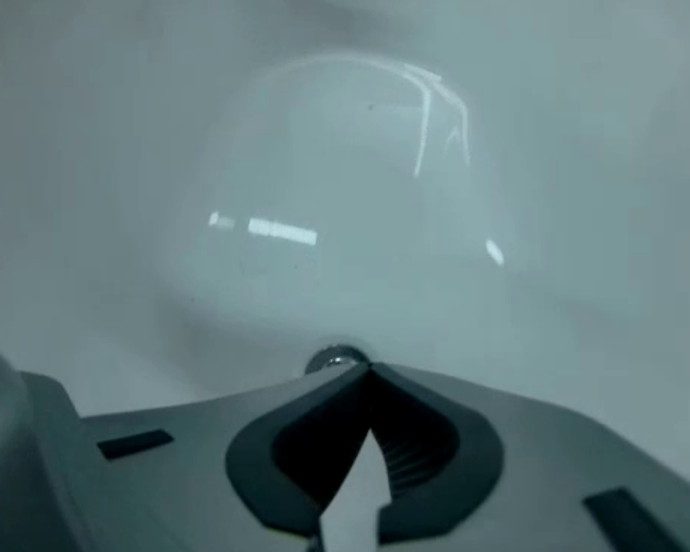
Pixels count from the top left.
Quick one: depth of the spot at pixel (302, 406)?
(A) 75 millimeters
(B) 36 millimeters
(A)
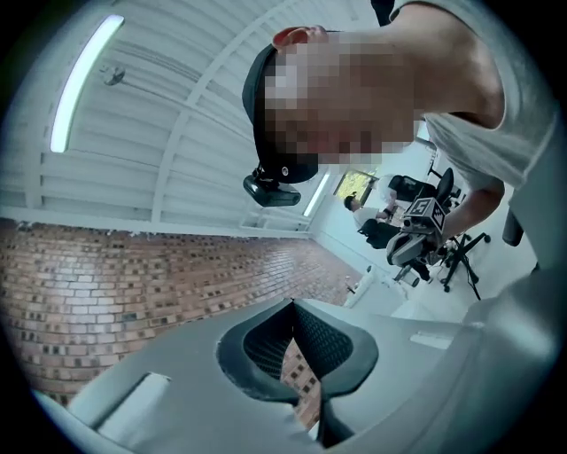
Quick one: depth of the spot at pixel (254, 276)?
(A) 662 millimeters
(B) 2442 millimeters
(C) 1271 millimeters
(C)
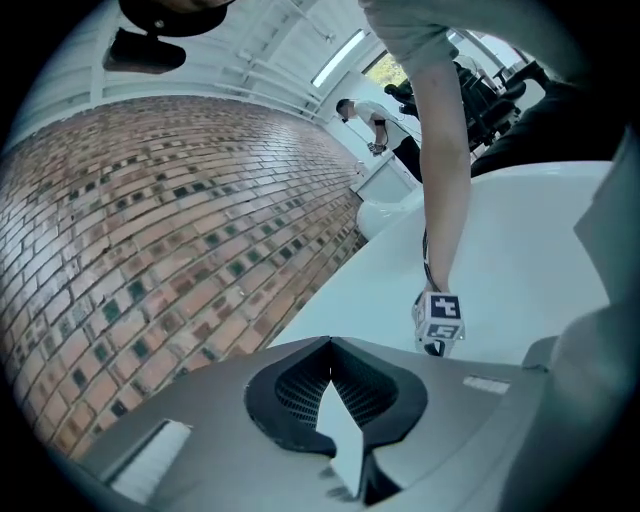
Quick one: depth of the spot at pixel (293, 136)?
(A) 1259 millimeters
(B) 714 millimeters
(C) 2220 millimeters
(A)
